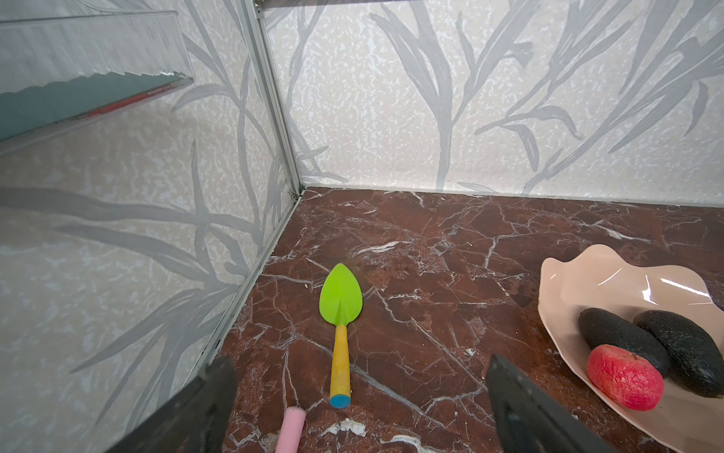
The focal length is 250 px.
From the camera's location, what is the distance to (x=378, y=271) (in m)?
0.470

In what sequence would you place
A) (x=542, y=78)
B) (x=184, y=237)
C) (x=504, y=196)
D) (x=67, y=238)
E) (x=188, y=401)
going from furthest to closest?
(x=504, y=196), (x=542, y=78), (x=184, y=237), (x=67, y=238), (x=188, y=401)

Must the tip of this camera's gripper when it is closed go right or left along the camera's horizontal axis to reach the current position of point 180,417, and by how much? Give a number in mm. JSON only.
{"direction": "left", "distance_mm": 47}

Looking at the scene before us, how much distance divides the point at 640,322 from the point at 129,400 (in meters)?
0.671

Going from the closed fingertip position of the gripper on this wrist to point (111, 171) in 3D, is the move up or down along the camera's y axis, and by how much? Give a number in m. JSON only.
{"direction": "up", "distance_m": 0.109}

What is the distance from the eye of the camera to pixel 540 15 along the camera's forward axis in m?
0.428

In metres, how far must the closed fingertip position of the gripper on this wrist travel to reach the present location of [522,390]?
0.053

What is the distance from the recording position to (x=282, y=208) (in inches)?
26.69

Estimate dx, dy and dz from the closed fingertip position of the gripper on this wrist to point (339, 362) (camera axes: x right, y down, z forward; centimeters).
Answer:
(-2.6, 11.6, 23.8)

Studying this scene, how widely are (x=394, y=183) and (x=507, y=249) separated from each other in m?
0.307

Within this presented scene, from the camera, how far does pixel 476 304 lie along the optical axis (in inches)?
16.14

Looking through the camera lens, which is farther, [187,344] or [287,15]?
[287,15]

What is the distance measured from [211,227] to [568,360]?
54.7 cm

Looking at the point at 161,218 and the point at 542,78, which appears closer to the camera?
the point at 161,218

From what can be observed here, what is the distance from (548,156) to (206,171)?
0.695 m

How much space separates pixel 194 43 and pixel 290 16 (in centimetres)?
19.6

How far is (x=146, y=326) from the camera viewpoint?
0.343 metres

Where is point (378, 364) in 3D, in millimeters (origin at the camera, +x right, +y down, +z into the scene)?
(25, 182, 356)

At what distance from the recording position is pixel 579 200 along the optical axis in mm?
567

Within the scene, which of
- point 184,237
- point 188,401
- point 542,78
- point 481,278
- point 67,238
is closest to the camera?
point 188,401

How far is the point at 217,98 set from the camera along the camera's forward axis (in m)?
0.438

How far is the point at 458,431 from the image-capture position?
0.299 meters

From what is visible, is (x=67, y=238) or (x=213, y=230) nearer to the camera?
(x=67, y=238)

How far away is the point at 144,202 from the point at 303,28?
1.336 ft

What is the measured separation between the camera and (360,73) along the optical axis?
0.529 meters

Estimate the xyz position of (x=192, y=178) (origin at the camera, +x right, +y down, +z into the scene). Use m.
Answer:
(-0.265, -0.069, 0.401)

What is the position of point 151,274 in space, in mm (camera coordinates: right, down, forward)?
(-285, 61, 345)
